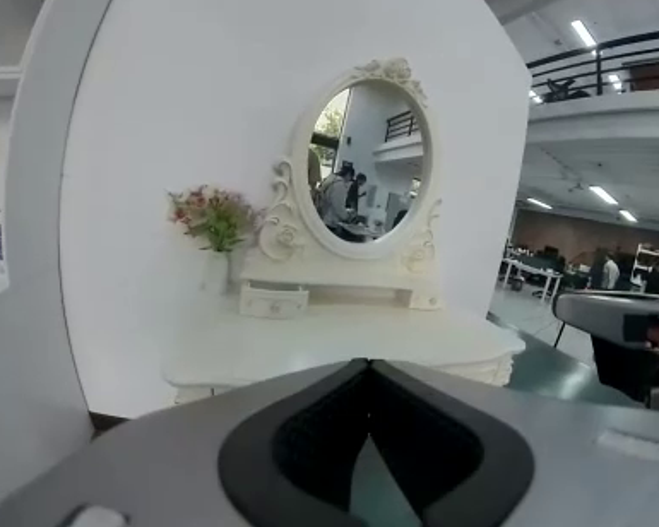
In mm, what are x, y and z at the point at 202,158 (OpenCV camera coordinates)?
(-384, -306, 707)

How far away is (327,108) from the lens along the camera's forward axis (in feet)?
2.442

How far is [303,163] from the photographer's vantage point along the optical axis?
74.7 centimetres

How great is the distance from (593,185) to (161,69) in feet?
18.410

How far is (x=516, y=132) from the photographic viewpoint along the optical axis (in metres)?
1.023

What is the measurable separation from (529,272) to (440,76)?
585.4cm

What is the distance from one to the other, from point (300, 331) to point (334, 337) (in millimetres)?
86

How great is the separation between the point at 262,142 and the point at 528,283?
21.191ft

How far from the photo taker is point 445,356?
60.5cm

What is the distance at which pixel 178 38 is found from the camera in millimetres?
573

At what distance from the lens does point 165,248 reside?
74.2cm

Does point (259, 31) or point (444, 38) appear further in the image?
point (444, 38)

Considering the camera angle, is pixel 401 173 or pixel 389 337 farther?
pixel 401 173

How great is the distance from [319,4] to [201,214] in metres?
0.796

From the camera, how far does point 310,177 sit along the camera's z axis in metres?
0.790

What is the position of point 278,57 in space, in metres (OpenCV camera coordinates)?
(-0.178, -0.641, 0.671)

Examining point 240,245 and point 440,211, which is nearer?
point 240,245

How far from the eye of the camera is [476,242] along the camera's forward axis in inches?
43.13

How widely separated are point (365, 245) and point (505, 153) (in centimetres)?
88.8

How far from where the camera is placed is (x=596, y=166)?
2.607 m

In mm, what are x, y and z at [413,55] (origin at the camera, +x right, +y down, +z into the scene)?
(301, -790, 770)
